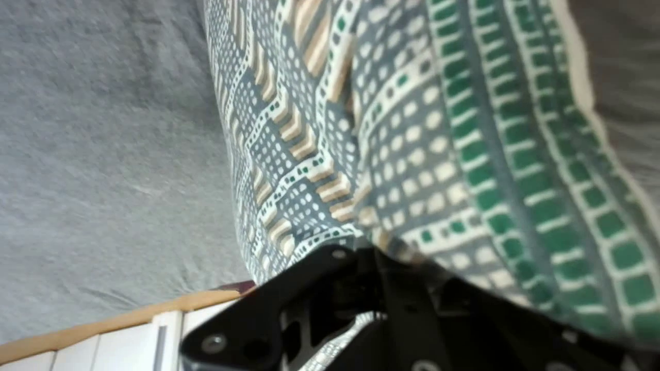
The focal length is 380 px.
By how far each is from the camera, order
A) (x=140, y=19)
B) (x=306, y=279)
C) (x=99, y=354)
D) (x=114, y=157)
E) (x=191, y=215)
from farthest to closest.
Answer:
1. (x=99, y=354)
2. (x=191, y=215)
3. (x=114, y=157)
4. (x=140, y=19)
5. (x=306, y=279)

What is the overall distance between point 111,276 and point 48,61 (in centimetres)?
78.3

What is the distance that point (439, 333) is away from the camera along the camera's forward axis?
8.0cm

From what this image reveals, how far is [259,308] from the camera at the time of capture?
0.313 feet

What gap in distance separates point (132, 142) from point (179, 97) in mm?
166

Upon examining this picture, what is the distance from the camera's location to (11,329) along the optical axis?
1.36 m

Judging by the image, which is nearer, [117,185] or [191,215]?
[117,185]

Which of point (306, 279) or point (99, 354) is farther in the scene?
point (99, 354)

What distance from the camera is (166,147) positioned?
0.90m

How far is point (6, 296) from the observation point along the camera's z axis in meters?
1.21

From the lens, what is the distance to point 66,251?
1.10 meters

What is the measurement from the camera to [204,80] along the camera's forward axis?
0.80 m

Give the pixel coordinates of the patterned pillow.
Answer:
(412,170)

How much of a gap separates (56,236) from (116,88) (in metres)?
0.53

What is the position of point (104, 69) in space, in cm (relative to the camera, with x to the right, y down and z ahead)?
(-44.8, -23.2, 74.3)

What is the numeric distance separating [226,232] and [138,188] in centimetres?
31.3

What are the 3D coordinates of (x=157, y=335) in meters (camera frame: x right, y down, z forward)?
(-1.008, 0.848, 2.177)

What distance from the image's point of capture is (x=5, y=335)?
1.38m
